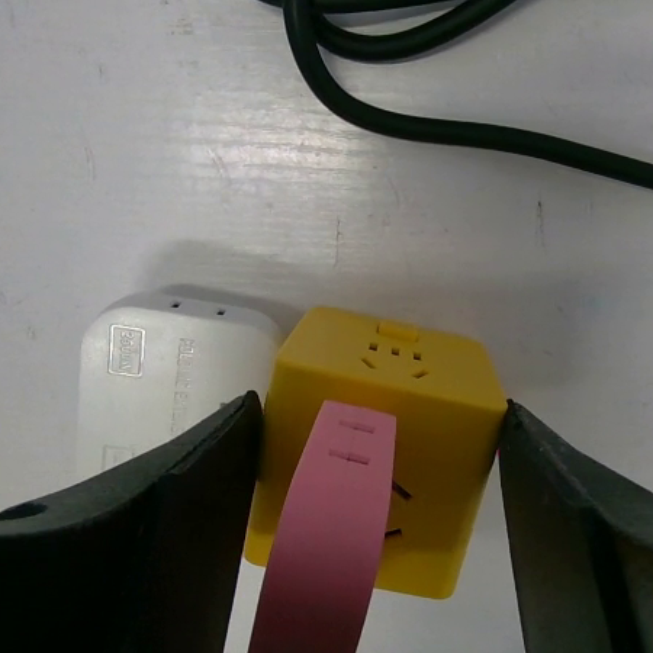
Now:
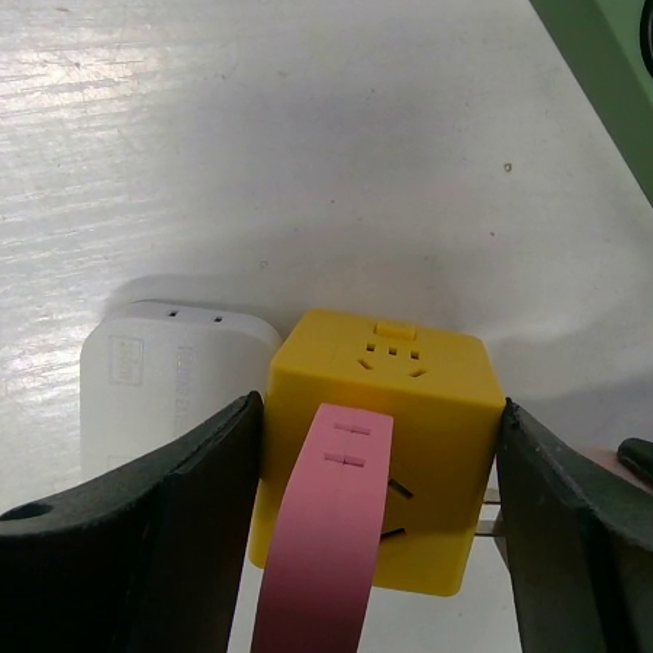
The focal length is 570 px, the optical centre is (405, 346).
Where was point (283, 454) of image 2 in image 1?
moved
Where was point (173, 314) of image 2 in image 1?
moved
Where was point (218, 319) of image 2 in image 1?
moved
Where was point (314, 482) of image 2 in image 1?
moved
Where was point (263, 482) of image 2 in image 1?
moved
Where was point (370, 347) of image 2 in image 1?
moved
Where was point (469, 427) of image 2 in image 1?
moved
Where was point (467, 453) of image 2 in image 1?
moved
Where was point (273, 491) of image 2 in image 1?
moved
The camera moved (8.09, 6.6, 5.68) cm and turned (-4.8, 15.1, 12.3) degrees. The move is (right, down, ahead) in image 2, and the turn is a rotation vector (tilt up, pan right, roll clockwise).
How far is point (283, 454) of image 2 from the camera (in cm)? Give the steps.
Match in image 1: it moved, so can't triangulate
Depth by eye ≈ 13.5 cm
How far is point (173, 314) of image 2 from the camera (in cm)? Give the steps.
Match in image 1: it moved, so can't triangulate
Depth by eye ≈ 16.6 cm
